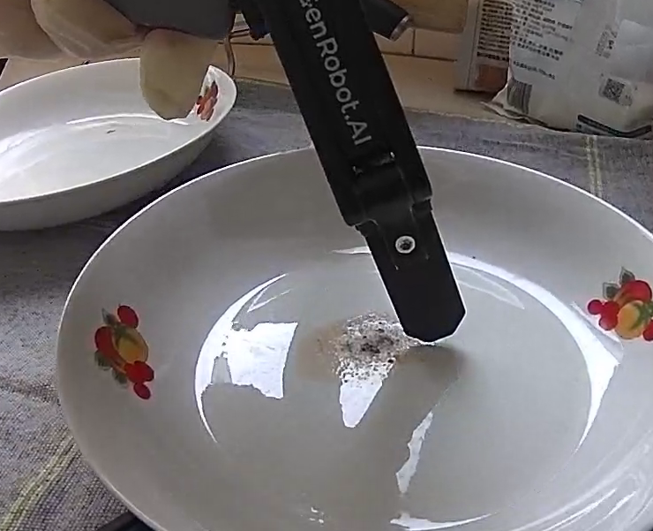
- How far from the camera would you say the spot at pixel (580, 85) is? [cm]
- 33.6 centimeters
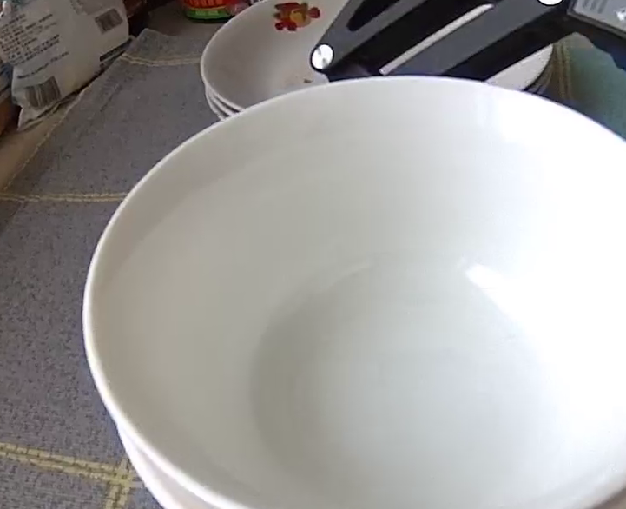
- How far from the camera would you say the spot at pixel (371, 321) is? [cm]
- 14.3 centimeters
